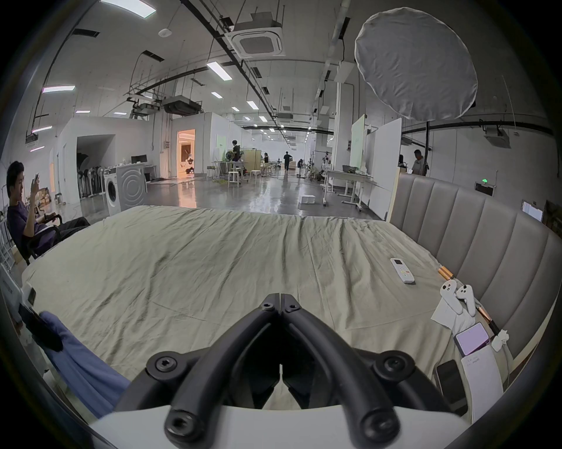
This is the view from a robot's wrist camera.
point 260,190 depth beyond point 363,165:
1.11 m
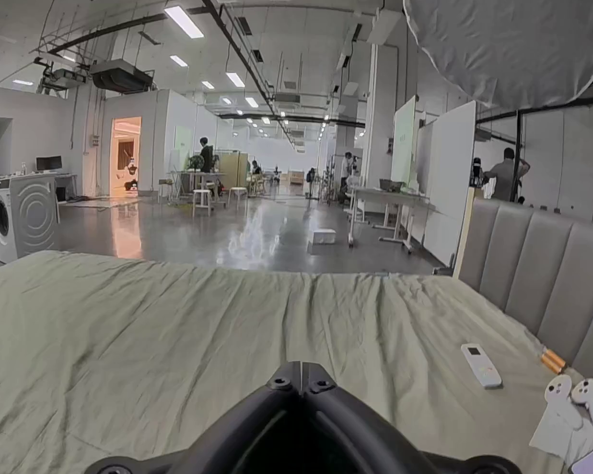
point 246,146 depth beyond point 199,165:
1.16 m
